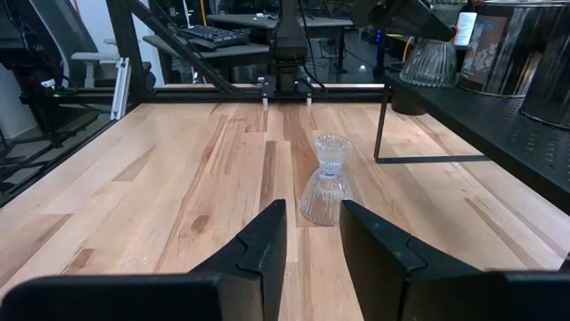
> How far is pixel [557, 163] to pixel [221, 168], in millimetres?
Approx. 382 millimetres
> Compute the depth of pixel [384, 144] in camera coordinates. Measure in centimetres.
Approx. 52.5 centimetres
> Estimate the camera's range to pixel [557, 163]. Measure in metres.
Approx. 0.186 metres
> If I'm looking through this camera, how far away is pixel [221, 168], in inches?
Approx. 17.6 inches
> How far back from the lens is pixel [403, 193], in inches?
Approx. 15.3 inches
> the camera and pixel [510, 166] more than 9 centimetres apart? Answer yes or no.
Yes
